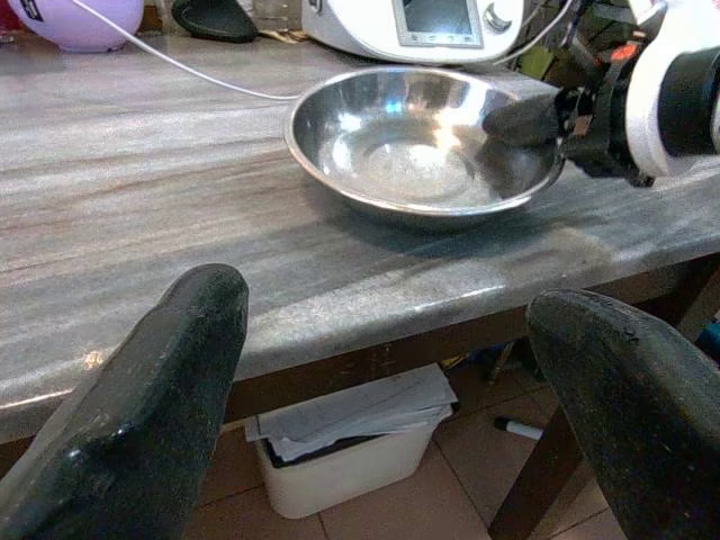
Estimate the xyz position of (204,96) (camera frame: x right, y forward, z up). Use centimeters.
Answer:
(-13.7, 38.9, 14.8)

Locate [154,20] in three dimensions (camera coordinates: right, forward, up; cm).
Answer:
(-27.2, 59.0, 32.3)

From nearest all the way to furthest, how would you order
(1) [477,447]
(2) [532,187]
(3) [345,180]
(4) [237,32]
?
(2) [532,187], (3) [345,180], (4) [237,32], (1) [477,447]

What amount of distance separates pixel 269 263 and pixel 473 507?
813 mm

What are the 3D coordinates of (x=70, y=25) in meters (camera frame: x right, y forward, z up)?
(-0.300, 0.464, 0.249)

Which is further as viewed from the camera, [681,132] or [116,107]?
[116,107]

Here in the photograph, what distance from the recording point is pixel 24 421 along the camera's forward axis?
141 millimetres

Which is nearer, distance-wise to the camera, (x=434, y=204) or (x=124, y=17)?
(x=434, y=204)

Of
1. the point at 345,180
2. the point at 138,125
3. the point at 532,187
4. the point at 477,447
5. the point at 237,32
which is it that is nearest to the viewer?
the point at 532,187

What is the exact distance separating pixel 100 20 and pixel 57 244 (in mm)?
389

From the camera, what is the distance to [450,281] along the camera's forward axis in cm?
20.8

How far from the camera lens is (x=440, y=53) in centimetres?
53.9

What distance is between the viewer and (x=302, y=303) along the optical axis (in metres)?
0.187

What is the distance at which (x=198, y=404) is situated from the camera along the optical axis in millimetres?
72

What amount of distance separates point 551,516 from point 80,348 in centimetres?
68.2

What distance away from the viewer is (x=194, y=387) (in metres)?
0.070

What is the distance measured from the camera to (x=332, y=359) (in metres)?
0.192

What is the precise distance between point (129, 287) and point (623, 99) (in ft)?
0.781

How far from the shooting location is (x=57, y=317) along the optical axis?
0.168 meters

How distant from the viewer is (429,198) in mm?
265

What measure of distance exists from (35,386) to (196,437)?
10.7 cm

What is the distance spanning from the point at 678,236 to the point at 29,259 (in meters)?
0.322

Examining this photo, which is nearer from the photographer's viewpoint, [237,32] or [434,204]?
[434,204]
